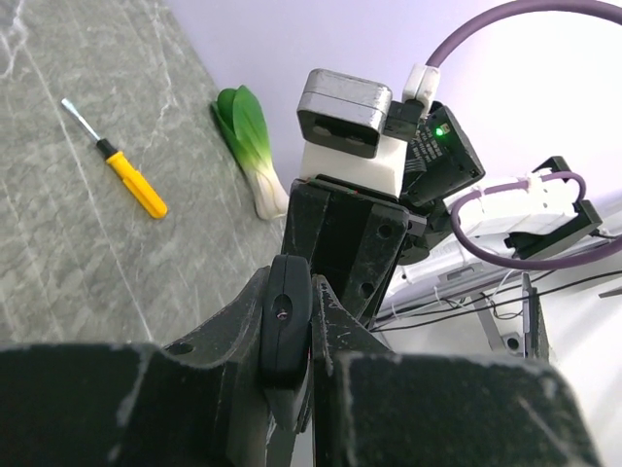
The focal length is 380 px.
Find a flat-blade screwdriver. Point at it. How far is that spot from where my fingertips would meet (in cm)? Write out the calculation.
Where the fingertips would meet: pixel (294, 281), depth ≈ 14.9 cm
Flat-blade screwdriver: pixel (137, 184), depth ≈ 40.7 cm
Ahead = object depth − fingertip depth = 40.7 − 14.9 = 25.8 cm
Right of the fingertips ≈ -17.9 cm
Down from the fingertips ≈ -7.3 cm
Straight-line distance = √(ahead² + right² + down²) = √(25.8² + (-17.9)² + (-7.3)²) = 32.2 cm
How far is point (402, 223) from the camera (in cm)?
19.6
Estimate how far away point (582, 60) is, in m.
0.650
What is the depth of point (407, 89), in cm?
18.5
